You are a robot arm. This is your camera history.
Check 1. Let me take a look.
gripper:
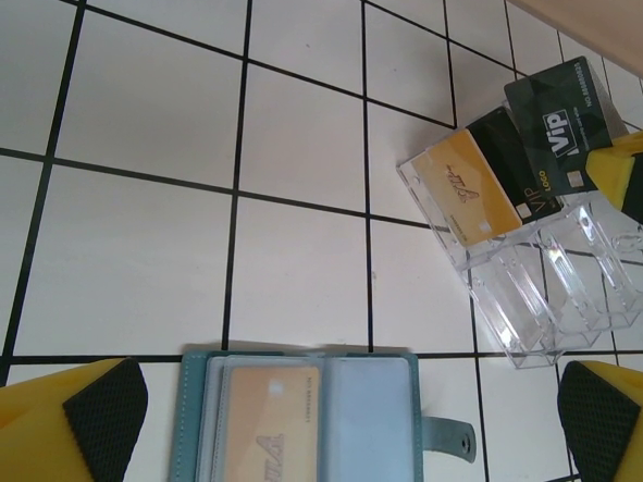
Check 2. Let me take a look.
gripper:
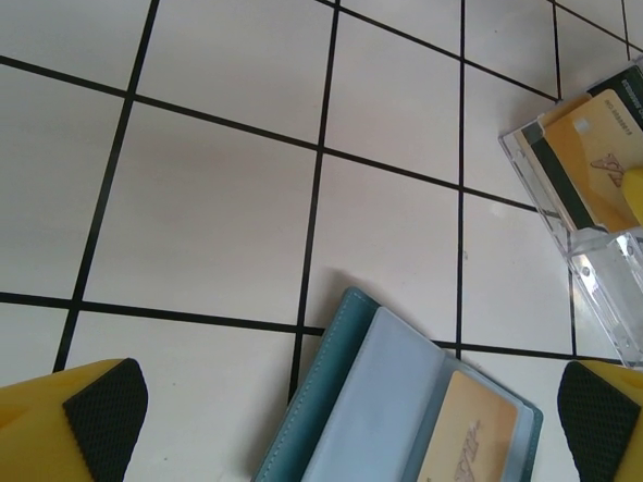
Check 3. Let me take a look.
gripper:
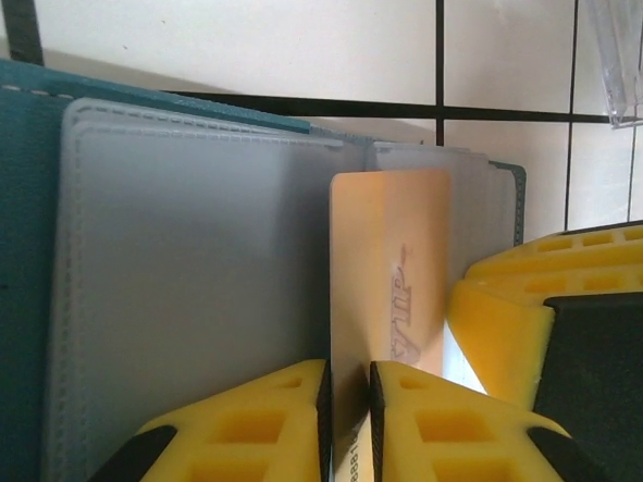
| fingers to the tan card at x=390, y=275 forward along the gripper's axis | 0.013 meters |
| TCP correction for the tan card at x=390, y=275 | 0.008 meters right, then 0.018 meters up |
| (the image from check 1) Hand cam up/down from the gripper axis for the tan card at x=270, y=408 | Down |
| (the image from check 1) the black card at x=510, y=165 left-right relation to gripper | Right |
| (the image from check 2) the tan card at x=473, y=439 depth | 0.231 meters |
